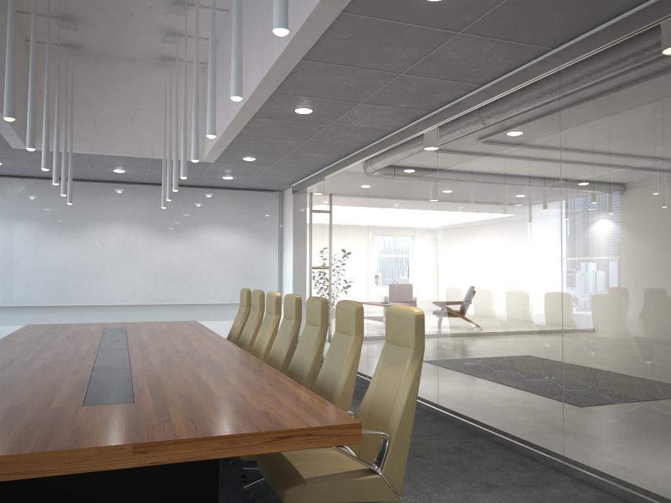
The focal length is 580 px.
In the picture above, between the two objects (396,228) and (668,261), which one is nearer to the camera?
(668,261)

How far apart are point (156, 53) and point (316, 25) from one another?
212 inches

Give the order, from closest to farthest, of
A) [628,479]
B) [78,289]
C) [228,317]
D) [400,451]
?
1. [400,451]
2. [628,479]
3. [78,289]
4. [228,317]

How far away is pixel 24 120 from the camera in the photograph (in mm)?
8484

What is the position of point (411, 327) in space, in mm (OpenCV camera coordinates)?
(479, 475, 3645)

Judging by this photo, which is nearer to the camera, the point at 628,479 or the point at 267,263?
the point at 628,479

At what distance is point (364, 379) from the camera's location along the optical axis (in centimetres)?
859

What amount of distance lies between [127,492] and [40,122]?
7677mm

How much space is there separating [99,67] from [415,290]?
6.05 metres

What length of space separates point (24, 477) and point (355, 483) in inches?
68.5

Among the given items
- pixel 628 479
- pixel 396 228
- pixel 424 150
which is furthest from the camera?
pixel 396 228

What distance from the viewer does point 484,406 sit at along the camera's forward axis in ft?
19.0

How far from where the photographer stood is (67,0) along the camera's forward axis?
7219mm

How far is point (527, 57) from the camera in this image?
5063mm

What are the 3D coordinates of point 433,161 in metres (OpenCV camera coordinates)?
(1.15, -1.06, 6.82)

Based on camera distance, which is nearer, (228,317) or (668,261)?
(668,261)

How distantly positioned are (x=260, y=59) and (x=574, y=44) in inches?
113

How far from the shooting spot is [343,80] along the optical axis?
18.6 feet

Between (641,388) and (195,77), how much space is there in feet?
14.5

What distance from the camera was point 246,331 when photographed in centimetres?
758

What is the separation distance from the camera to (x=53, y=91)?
28.9 feet

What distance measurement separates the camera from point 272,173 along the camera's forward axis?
10.9 meters

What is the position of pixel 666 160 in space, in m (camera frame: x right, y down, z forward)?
(2.22, -0.61, 3.90)
